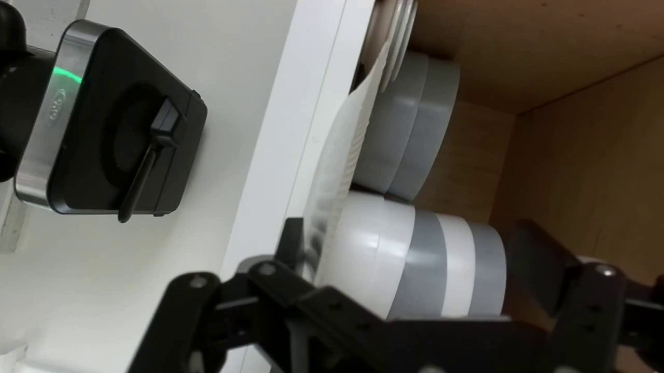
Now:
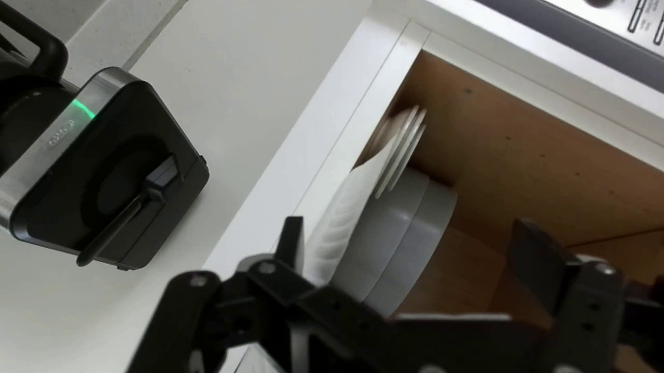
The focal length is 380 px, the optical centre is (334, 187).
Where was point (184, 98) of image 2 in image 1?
[154, 32]
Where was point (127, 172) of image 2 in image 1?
[132, 126]
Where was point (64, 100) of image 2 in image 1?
[44, 71]
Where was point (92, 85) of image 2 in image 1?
[65, 47]
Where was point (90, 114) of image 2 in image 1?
[76, 78]
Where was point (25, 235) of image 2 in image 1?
[65, 208]
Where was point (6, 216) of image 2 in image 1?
[42, 196]
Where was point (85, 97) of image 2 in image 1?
[63, 62]
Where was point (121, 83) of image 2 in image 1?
[93, 36]
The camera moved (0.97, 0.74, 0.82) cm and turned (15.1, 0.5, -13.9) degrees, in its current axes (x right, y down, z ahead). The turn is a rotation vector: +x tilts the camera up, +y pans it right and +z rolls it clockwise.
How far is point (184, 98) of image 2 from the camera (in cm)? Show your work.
Same point in image 1: (154, 32)
Lens distortion: small
With the camera's turn undone = (154, 32) rotated by (-15.1, -0.5, 13.9) degrees = (192, 103)
Parallax in x = 192 − 184 = 8 px, too small to triangulate
Depth ≈ 64.0 cm
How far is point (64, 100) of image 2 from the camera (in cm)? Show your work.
Same point in image 1: (44, 71)
Lens distortion: small
With the camera's turn undone = (44, 71) rotated by (-15.1, -0.5, 13.9) degrees = (80, 111)
Parallax in x = 80 − 64 = 16 px
Pixels from centre = 80 − 334 = -254 px
Depth = (focal length × move right − pixels from centre × move ahead) ÷ parallax = (380 × 0.97 − (-254) × 0.82) ÷ 16 = (368.6 − (-208.28)) ÷ 16 = 576.88 ÷ 16 = 36.1 cm
